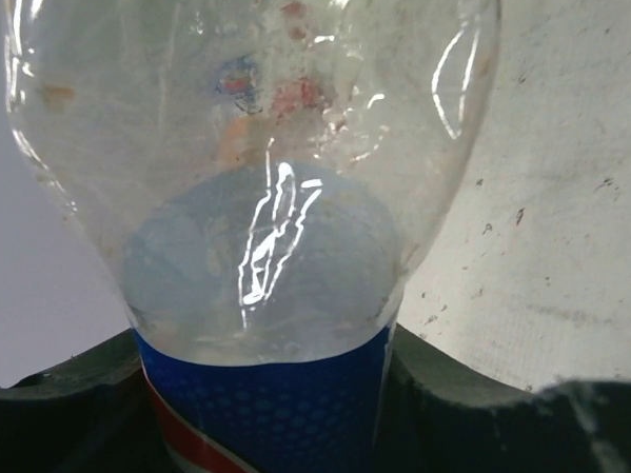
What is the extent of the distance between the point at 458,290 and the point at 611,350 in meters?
0.104

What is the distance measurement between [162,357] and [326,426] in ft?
0.109

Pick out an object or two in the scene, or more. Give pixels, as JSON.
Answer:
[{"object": "bottle", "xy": [262, 197]}]

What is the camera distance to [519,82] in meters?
0.333

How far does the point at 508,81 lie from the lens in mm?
341

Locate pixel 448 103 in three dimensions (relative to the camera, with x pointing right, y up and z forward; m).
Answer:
(0.105, 0.105, 0.368)

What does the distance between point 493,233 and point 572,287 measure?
66 millimetres

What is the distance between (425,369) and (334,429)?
20 millimetres

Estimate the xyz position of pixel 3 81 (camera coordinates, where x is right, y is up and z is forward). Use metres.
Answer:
(-0.417, 0.207, 0.589)

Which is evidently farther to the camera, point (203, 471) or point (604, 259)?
point (604, 259)

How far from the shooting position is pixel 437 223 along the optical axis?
36.5 cm

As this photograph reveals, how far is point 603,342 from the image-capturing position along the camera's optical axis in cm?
24.9

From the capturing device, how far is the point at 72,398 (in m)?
0.059

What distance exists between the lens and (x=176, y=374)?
80 millimetres

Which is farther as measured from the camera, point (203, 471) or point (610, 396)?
point (203, 471)

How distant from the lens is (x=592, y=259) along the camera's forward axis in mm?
264

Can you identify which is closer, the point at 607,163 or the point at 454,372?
the point at 454,372

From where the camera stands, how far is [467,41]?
0.369m
